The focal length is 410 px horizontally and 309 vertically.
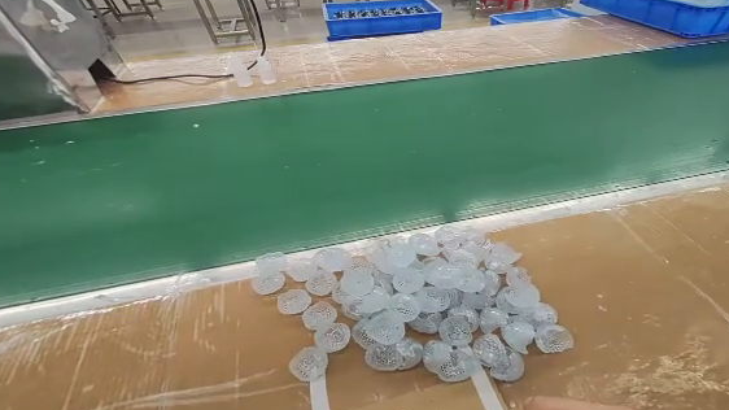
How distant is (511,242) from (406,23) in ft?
6.252

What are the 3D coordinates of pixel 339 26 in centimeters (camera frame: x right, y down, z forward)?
(-12.6, -119.4, 194.8)

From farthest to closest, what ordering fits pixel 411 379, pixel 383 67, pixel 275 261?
pixel 383 67 → pixel 275 261 → pixel 411 379

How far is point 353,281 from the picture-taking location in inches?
19.09

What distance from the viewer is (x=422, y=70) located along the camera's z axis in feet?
3.313

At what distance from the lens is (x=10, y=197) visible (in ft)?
2.706

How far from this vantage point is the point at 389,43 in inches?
46.43

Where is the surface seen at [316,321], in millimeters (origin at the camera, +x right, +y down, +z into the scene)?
(-49, 163, 465)

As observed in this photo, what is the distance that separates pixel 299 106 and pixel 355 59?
28.0 centimetres

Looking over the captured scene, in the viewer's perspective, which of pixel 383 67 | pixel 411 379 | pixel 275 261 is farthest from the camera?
pixel 383 67

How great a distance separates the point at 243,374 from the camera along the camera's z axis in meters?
0.450

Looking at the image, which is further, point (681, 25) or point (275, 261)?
point (681, 25)

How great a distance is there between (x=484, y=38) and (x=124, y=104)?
3.392 feet

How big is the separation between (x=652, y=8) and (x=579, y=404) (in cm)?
155.7

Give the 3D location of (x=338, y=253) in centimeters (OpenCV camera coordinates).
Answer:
(-3.0, 7.7, 51.3)

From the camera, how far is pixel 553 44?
107.9 centimetres

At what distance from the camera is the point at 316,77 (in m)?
1.021

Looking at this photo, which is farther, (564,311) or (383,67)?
(383,67)

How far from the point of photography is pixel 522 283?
460 millimetres

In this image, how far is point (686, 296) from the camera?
1.476 feet

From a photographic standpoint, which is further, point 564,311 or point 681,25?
point 681,25

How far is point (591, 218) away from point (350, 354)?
1.285 feet

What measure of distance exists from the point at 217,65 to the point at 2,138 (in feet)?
1.775
